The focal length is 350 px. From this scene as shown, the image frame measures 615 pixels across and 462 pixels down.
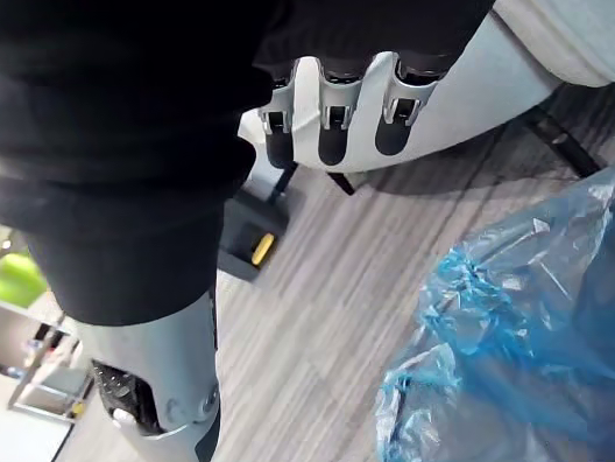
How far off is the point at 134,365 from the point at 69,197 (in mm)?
45

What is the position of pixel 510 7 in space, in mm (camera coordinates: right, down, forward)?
(177, -196, 321)

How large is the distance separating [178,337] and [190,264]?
0.068 ft

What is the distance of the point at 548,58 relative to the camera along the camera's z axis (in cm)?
34.9

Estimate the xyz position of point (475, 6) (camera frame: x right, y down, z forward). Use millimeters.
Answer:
(34, -46, 74)

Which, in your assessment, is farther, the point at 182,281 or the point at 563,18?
the point at 563,18

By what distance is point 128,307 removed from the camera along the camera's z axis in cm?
6.8

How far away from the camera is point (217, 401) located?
10.3 cm

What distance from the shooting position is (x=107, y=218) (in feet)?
0.17

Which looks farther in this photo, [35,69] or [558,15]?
[558,15]

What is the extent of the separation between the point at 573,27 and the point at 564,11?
1.7cm

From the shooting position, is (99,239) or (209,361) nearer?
(99,239)

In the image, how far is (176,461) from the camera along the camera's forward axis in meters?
0.10

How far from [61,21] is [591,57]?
0.43m

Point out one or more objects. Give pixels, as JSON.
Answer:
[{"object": "crumpled bag", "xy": [545, 345]}]

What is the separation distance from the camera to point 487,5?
78mm

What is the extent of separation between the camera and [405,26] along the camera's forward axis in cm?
7.4

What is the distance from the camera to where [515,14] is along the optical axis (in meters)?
0.32
